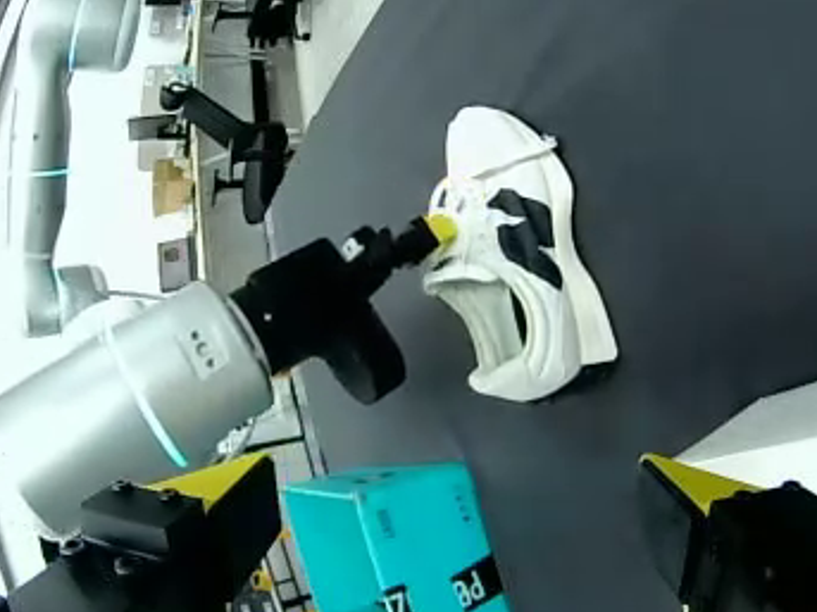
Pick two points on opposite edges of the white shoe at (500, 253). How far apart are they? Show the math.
Physical span ≈ 13.4 cm
Endpoints: (424, 275), (571, 234)
Span in the image = √((571 - 424)² + (275 - 234)²) = 153 px
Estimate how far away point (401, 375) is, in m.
0.334
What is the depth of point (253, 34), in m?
3.016
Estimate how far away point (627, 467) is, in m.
0.406
